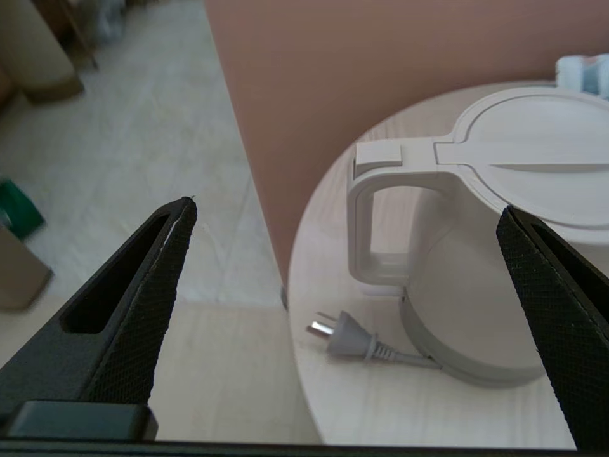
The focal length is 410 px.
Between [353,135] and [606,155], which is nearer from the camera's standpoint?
[606,155]

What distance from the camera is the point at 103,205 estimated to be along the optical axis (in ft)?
5.17

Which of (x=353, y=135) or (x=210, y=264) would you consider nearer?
(x=353, y=135)

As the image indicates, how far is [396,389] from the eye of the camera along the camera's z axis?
1.098ft

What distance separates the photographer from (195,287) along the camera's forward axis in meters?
1.32

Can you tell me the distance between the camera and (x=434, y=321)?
0.30m

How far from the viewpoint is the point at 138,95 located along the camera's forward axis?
1993 mm

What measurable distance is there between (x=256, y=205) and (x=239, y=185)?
0.13 m

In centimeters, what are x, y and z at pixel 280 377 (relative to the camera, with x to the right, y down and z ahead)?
(-6.3, 40.5, 111.8)

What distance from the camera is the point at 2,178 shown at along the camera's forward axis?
1.45 m

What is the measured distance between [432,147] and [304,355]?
21.2 cm

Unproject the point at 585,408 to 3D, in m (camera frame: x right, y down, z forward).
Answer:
(0.056, 0.036, 0.080)

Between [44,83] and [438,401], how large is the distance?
218.2 cm

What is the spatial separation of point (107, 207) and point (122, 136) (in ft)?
1.34

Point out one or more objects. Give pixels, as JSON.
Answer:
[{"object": "large white plastic kettle", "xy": [539, 209]}]

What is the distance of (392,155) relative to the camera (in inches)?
9.17

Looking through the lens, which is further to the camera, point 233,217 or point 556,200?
point 233,217

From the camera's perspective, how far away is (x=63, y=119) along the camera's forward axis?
75.90 inches
